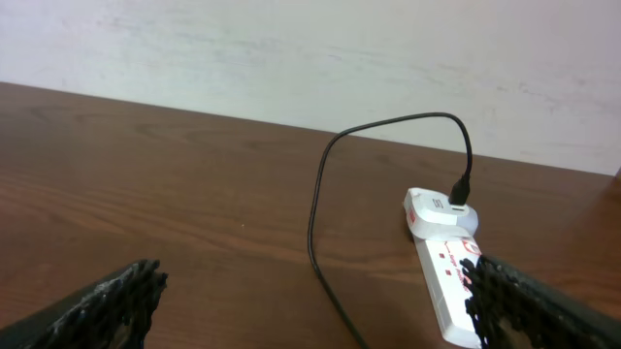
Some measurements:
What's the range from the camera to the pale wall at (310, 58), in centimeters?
About 55.6 cm from the camera.
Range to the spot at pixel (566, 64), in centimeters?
52.3 cm.
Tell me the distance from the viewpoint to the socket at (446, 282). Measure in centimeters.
That's 28.7 cm.
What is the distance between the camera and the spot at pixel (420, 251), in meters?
I'd say 0.340 m.
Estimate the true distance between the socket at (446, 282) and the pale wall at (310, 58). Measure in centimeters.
approx 42.3 cm
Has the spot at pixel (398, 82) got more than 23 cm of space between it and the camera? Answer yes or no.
Yes.
